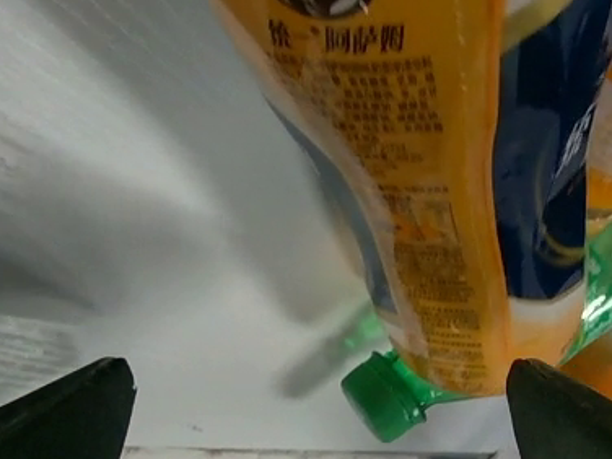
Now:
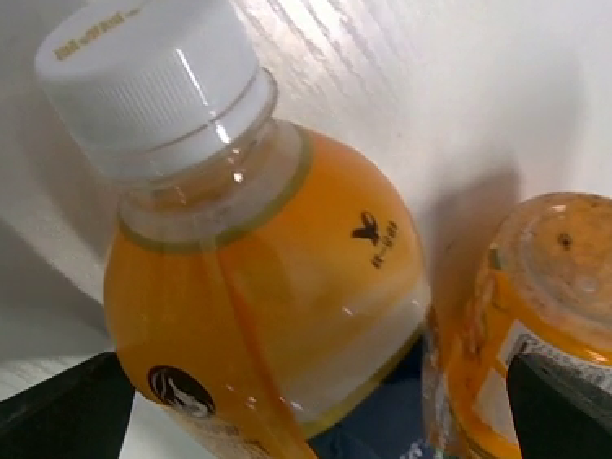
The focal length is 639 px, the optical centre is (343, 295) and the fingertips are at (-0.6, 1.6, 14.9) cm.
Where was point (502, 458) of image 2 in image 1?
[595, 207]
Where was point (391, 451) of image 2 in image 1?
[573, 108]
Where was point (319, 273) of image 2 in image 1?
out of view
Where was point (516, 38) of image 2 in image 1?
out of view
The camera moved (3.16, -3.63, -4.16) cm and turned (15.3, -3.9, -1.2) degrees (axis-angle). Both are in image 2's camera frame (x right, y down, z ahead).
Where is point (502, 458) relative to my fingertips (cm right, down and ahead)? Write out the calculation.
In image 1: (595, 207)
Lens distortion: small
With the camera's turn undone = (595, 207) rotated by (-15.3, 3.9, 1.2) degrees = (647, 385)
Shift in x = 647 − 502 = 145 px
Pixels from centre = 647 − 343 = 304 px
Depth = (focal length × move right − pixels from centre × move ahead) / shift = (639 × 3.16 − 304 × (-4.16)) / 145 = (2019.24 − (-1264.64)) / 145 = 3283.88 / 145 = 22.6 cm
Right of the camera = (x − centre x) × depth / focal length = (502 − 343) × 22.6 / 639 = 5.6 cm
Down from the camera = (y − centre y) × depth / focal length = (458 − 295) × 22.6 / 639 = 5.8 cm
Offset = (right, down, depth) − fingertips = (5.6, 5.8, 22.6) − (-0.6, 1.6, 14.9) = (6.2, 4.2, 7.7) cm
Between the fingers? no
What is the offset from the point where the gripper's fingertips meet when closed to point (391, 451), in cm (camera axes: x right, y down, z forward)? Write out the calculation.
In image 1: (573, 108)
Lens distortion: small
With the camera's turn undone = (573, 108) rotated by (-15.3, 3.9, 1.2) degrees = (615, 286)
Shift in x = 615 − 391 = 224 px
Pixels from centre = 615 − 343 = 272 px
Depth = (focal length × move right − pixels from centre × move ahead) / shift = (639 × 3.16 − 272 × (-4.16)) / 224 = (2019.24 − (-1131.52)) / 224 = 3150.76 / 224 = 14.1 cm
Right of the camera = (x − centre x) × depth / focal length = (391 − 343) × 14.1 / 639 = 1.1 cm
Down from the camera = (y − centre y) × depth / focal length = (451 − 295) × 14.1 / 639 = 3.4 cm
Offset = (right, down, depth) − fingertips = (1.1, 3.4, 14.1) − (-0.6, 1.6, 14.9) = (1.7, 1.8, -0.8) cm
Between the fingers? yes
